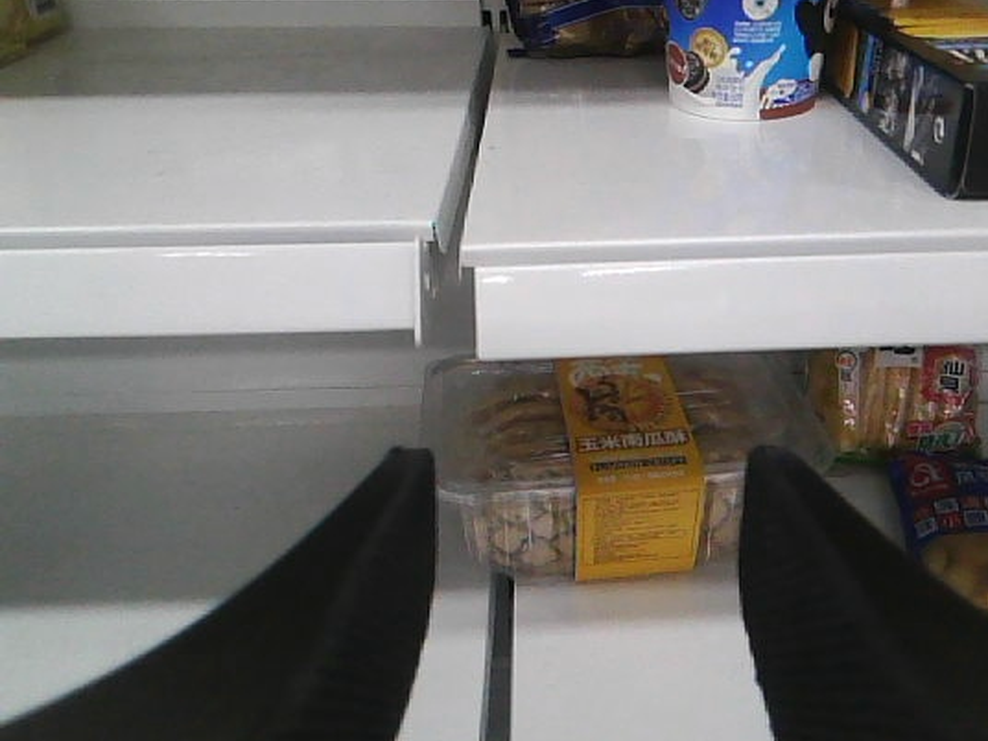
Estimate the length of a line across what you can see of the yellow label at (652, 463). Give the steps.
Real size ~ 7.2 cm
Edge pixels: (573, 471), (702, 459)
Size in pixels = sqrt((702 - 573)**2 + (471 - 459)**2) = 130 px
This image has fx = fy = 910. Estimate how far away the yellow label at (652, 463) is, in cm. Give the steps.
Depth = focal length * real size / size in pixels = 910 * 7.2 / 130 = 50.4 cm
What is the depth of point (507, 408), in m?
0.567
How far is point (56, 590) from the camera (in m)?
0.553
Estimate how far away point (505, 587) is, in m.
0.559
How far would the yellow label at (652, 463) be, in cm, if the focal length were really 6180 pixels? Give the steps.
Depth = focal length * real size / size in pixels = 6180 * 7.2 / 130 = 342.3 cm
